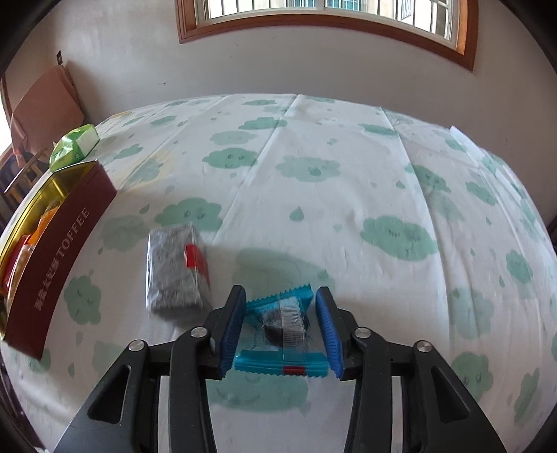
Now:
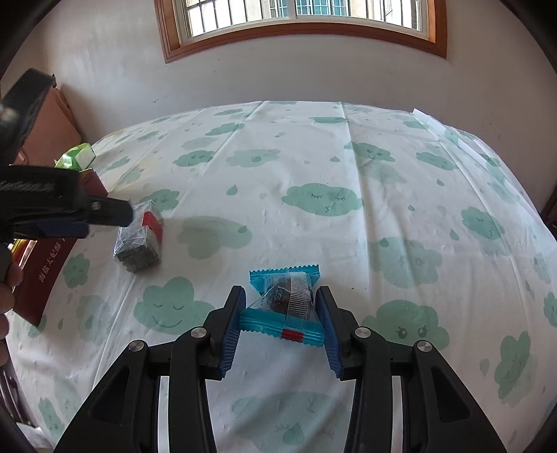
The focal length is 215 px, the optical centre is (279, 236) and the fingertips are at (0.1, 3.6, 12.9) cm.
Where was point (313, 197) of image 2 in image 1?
[391, 235]
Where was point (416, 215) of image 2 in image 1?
[476, 260]
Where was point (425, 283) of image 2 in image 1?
[483, 334]
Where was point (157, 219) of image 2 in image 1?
[201, 251]
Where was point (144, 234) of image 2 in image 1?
[195, 284]
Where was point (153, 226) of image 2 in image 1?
[202, 266]
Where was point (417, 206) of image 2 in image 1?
[476, 250]
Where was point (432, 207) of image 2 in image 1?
[486, 251]
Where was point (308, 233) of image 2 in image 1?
[394, 284]
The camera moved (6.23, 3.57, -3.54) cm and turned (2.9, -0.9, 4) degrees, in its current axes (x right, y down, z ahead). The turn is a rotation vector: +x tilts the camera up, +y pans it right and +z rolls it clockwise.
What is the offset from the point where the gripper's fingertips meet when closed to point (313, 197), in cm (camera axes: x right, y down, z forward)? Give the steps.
Match in image 1: (391, 235)
Lens distortion: too large to triangulate
Depth by eye ≈ 19.1 cm
Right of the camera = (x − centre x) × depth / focal length = (313 − 279) × 19.1 / 215 = 3.0 cm
Down from the camera = (y − centre y) × depth / focal length = (197 − 236) × 19.1 / 215 = -3.5 cm
Offset = (right, down, depth) − fingertips = (3.0, -3.5, 19.1) − (0.1, 3.6, 12.9) = (2.9, -7.1, 6.2) cm
Between the fingers? no
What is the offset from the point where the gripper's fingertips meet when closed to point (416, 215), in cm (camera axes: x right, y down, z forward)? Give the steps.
Match in image 1: (476, 260)
Lens distortion: too large to triangulate
Depth by eye ≈ 16.7 cm
Right of the camera ≈ 12.6 cm
Down from the camera ≈ -1.9 cm
Offset = (right, down, depth) − fingertips = (12.6, -1.9, 16.7) − (0.1, 3.6, 12.9) = (12.5, -5.5, 3.8) cm
Between the fingers? no
